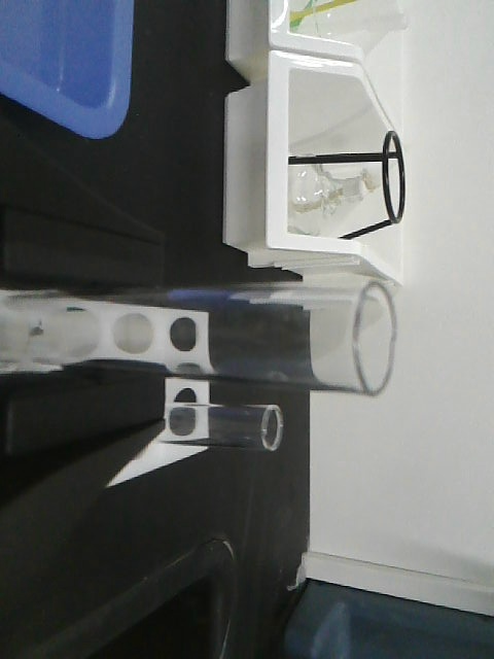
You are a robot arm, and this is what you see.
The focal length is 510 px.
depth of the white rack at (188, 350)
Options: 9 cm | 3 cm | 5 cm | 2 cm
9 cm
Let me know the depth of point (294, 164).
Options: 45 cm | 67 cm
45 cm
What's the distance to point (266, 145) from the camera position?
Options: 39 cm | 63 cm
39 cm
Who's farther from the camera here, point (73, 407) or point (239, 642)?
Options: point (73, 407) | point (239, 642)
point (239, 642)
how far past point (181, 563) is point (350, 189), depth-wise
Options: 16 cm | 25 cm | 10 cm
10 cm
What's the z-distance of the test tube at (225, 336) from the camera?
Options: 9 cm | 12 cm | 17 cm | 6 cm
9 cm
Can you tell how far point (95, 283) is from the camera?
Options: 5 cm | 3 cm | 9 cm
9 cm
